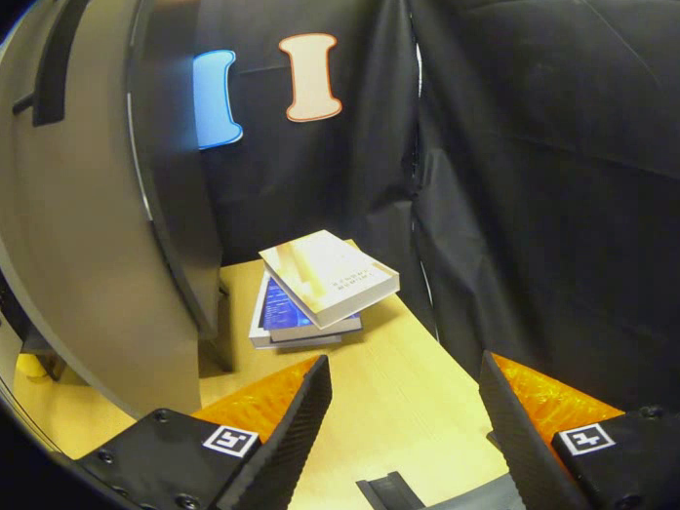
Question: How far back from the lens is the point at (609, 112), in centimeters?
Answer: 30.7 centimeters

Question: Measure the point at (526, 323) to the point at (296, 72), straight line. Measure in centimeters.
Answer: 95.3 centimeters

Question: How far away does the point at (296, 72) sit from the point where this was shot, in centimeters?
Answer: 68.6 centimeters

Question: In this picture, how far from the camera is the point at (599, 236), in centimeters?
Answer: 41.7 centimeters

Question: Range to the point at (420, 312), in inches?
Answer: 38.8 inches

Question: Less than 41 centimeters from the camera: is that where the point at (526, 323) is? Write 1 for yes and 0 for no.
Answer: 0

